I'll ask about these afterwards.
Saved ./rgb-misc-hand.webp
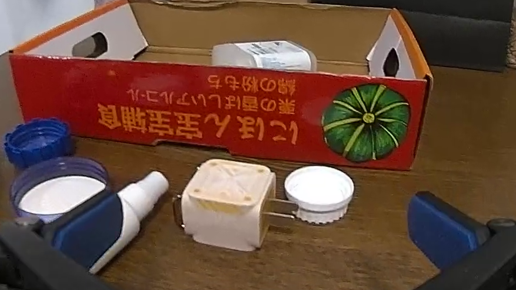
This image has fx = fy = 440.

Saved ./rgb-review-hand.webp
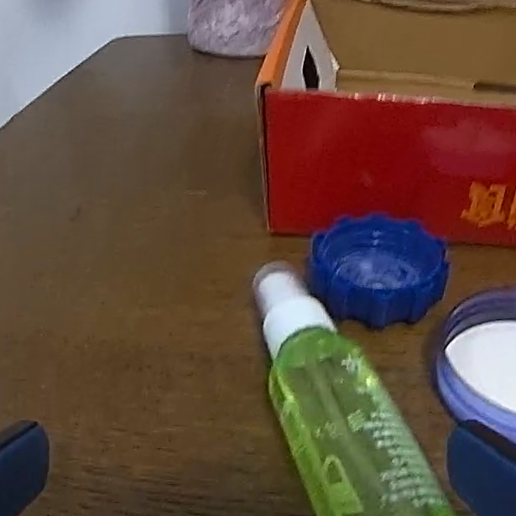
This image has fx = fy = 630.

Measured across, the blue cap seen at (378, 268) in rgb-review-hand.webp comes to 5.4 cm.
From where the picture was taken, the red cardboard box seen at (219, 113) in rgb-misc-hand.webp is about 30.3 cm away.
